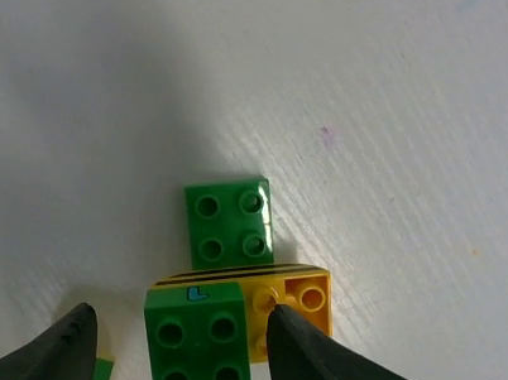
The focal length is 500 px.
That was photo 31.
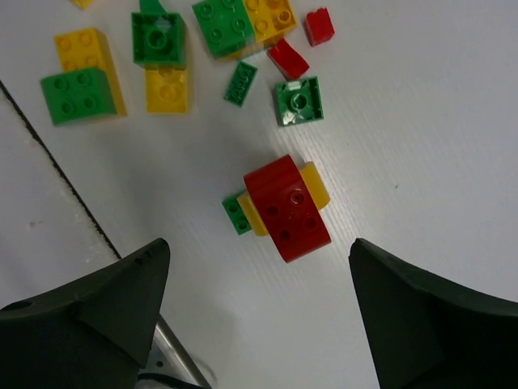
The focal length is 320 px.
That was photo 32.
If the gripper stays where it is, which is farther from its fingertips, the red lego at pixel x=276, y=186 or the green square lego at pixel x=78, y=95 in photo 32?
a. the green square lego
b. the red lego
a

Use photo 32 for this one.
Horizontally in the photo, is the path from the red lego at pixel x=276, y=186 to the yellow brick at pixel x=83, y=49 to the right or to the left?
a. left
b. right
a

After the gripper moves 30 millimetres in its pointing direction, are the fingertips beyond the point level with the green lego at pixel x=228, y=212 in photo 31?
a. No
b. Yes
a

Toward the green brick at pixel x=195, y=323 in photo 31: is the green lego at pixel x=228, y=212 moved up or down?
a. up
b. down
b

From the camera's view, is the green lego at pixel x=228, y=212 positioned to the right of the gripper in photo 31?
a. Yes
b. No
a

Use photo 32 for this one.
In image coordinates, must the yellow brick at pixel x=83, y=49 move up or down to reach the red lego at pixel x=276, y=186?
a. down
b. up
a

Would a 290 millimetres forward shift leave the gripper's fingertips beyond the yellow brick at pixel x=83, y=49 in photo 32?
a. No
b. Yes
b

